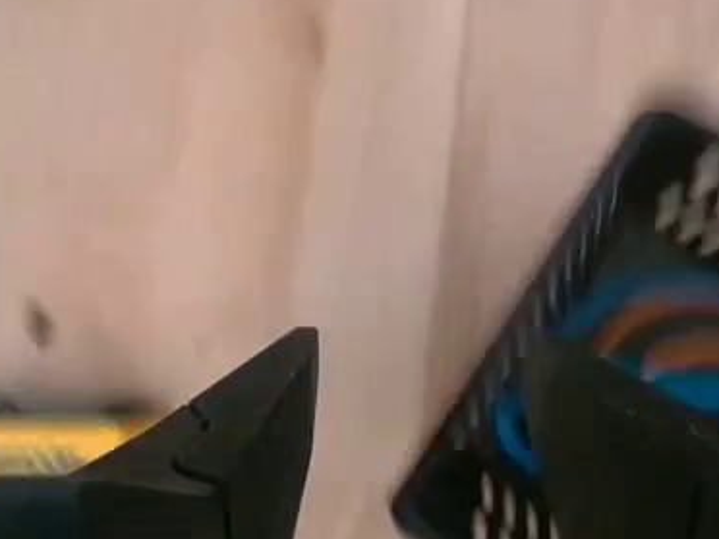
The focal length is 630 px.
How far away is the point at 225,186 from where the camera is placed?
0.21 meters

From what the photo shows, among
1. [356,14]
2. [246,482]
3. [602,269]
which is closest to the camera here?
[246,482]

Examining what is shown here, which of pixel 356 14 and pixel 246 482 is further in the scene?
pixel 356 14

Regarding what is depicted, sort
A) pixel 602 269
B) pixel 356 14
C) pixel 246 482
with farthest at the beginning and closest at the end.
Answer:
pixel 356 14
pixel 602 269
pixel 246 482

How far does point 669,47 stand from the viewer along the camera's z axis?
18.9 centimetres

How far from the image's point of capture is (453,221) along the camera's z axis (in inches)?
7.72

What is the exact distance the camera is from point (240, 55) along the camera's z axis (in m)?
0.21

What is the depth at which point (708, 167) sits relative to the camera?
0.18 meters

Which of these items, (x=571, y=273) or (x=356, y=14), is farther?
(x=356, y=14)

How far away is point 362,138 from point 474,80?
41 mm

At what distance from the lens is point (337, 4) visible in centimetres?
21.1

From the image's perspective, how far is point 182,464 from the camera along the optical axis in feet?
0.20

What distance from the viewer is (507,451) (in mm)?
182

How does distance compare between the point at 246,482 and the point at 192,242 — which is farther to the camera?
the point at 192,242

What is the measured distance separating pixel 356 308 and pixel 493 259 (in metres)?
0.04

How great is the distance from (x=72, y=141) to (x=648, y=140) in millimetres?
195

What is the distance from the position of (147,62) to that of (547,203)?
0.15 m

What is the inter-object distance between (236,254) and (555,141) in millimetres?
109

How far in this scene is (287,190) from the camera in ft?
0.68

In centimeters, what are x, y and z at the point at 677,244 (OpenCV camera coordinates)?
(9.4, -0.7, 18.2)

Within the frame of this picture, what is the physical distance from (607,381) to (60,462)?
16.2 centimetres

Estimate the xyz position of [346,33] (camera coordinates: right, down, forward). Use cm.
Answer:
(-0.4, -8.0, 20.9)

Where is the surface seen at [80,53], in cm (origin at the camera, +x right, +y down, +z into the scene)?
(-10.2, -7.9, 22.8)
